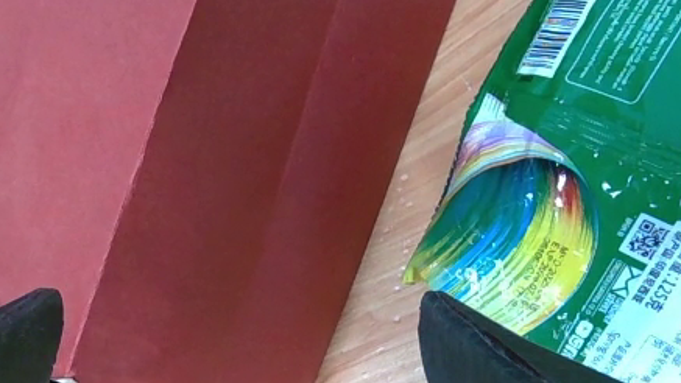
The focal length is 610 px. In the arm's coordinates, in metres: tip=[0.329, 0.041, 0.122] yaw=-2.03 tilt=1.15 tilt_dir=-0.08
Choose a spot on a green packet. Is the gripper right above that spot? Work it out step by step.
Green packet: pixel (599, 223)
Going straight down, the gripper lands at: (427, 309)
Offset right in the picture ≈ 0.068 m
Offset up in the picture ≈ 0.023 m
Picture right, in the arm's axes = (cos(yaw), sin(yaw)) = (cos(-2.03), sin(-2.03)) = (-0.443, -0.896)
Picture up, in the arm's axes = (-sin(yaw), cos(yaw)) = (0.896, -0.443)
Move = offset right × picture right + offset up × picture up = 0.068 × (-0.443, -0.896) + 0.023 × (0.896, -0.443) = (-0.010, -0.071) m
Target = tip + move = (0.329, 0.041) + (-0.010, -0.071) = (0.319, -0.030) m
Length of the move = √((-0.010)² + (-0.071)²) = 0.072 m
Lined up (within 0.02 m)? 0.072 ≥ 0.02, so no
